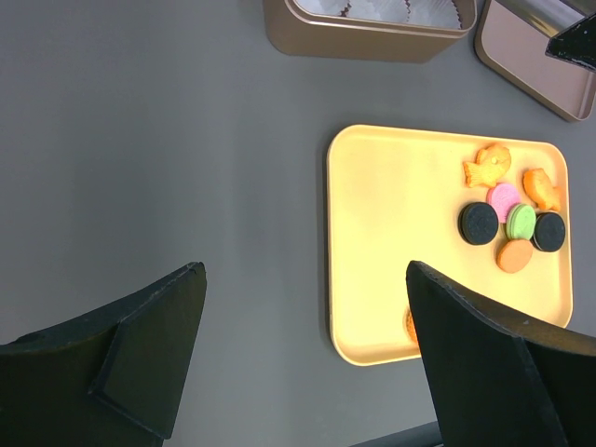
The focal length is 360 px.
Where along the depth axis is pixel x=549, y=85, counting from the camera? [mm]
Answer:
Approx. 439 mm
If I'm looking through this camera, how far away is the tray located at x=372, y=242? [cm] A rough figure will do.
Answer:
Approx. 35 cm
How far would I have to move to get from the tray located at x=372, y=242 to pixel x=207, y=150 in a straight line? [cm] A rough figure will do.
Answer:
Approx. 17 cm
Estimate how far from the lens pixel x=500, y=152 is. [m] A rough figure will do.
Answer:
Approx. 0.39 m
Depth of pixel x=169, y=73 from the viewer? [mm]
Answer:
Approx. 292 mm
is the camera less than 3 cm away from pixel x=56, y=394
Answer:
Nope
